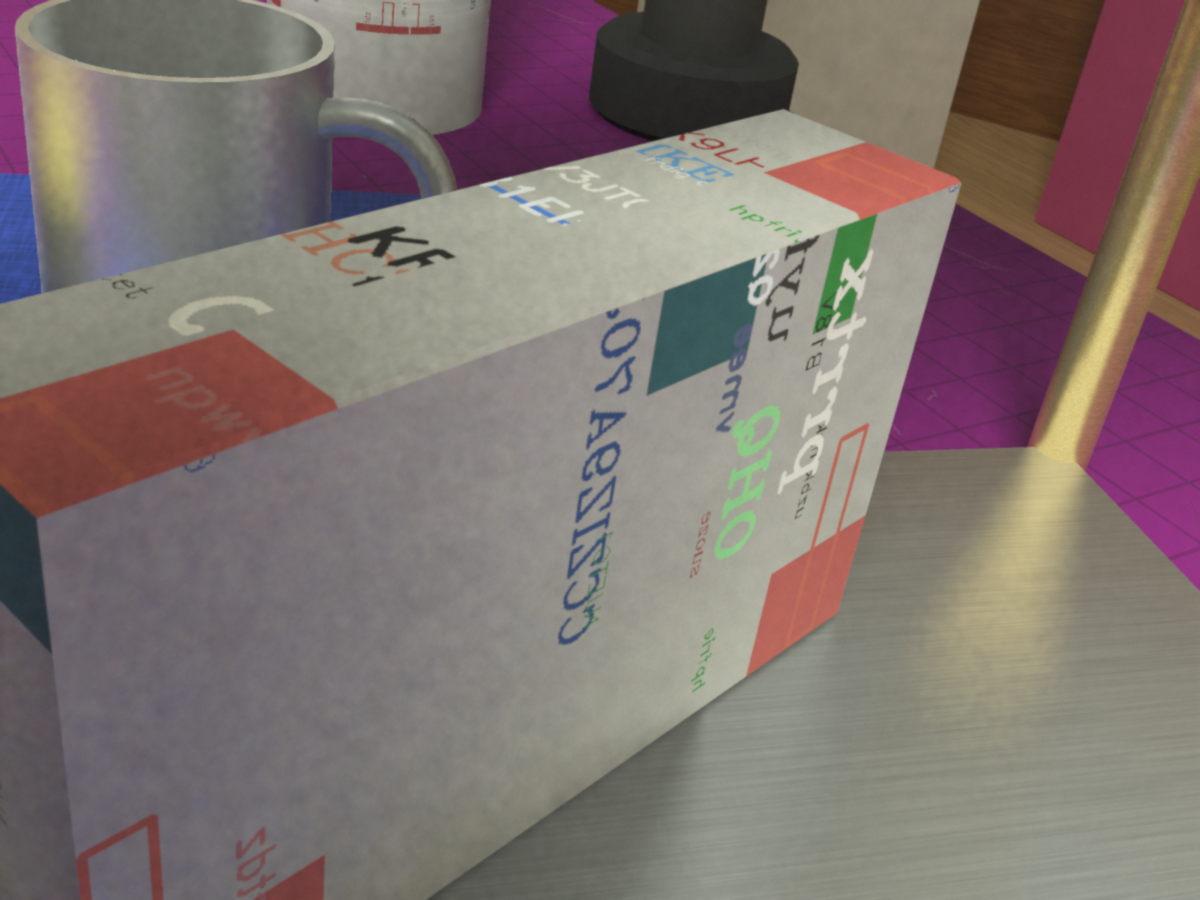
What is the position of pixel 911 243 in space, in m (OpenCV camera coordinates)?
(0.052, -0.034, 0.224)

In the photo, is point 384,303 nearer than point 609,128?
Yes

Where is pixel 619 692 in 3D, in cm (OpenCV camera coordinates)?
(0.3, 4.0, 22.0)

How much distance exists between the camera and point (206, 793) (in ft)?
0.507

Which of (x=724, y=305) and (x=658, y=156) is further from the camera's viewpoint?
(x=658, y=156)

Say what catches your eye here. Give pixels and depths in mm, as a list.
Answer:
- mug (186, 138): 318 mm

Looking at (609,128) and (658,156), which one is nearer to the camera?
(658,156)

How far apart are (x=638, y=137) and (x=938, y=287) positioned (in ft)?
0.512

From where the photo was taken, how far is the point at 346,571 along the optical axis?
6.09 inches

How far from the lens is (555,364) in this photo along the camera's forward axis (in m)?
0.166

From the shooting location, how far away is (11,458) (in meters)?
0.125

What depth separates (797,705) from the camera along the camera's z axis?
0.253 m

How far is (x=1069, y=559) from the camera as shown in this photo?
1.005ft

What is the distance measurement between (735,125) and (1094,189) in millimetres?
2149

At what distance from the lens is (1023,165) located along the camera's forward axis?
8.449 feet

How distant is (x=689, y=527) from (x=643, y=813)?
0.051 meters

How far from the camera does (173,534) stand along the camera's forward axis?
0.435 ft

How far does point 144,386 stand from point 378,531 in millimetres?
32
